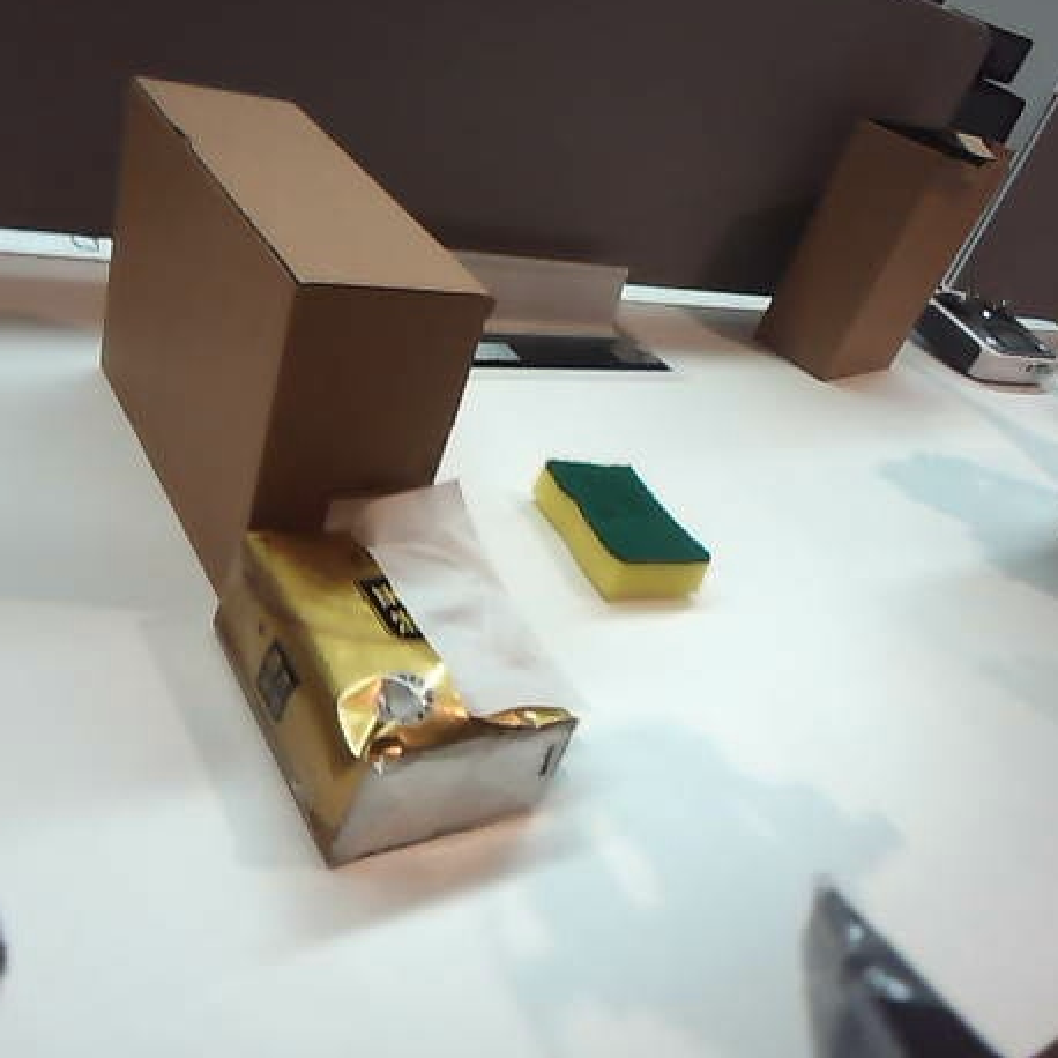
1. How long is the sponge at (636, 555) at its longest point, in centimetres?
11.6 centimetres
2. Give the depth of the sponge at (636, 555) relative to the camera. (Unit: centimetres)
60.2 centimetres
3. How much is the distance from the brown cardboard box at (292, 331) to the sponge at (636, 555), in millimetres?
267 millimetres
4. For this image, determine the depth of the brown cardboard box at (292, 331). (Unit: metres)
0.411 metres
